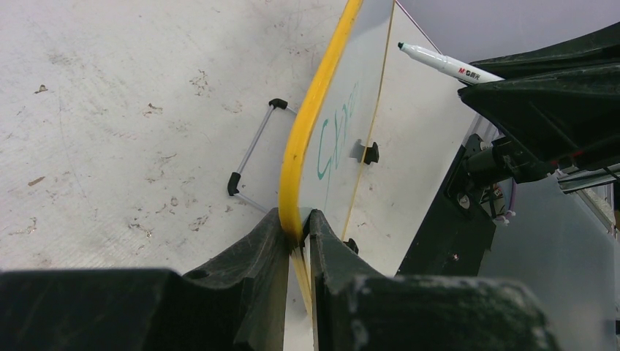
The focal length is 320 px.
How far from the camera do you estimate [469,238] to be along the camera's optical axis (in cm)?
52.4

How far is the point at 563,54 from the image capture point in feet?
0.633

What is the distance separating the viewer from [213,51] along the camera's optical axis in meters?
0.410

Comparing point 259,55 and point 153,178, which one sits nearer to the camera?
point 153,178

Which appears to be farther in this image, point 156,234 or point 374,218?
point 374,218

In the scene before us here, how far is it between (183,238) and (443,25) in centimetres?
73.1

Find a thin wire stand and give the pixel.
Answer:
(261, 129)

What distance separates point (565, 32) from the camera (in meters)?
0.617

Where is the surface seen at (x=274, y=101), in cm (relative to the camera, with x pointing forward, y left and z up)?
(42.4, 4.5, 10.5)

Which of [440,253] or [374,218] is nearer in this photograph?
[374,218]

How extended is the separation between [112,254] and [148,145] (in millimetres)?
113

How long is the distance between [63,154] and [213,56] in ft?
0.678

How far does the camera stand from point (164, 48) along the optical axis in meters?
0.377

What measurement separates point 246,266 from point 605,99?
0.223 meters

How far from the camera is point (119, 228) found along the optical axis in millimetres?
290

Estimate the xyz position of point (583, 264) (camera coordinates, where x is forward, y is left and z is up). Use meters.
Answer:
(0.682, -0.600, -0.185)

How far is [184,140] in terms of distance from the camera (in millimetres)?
349

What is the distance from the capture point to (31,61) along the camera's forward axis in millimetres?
304
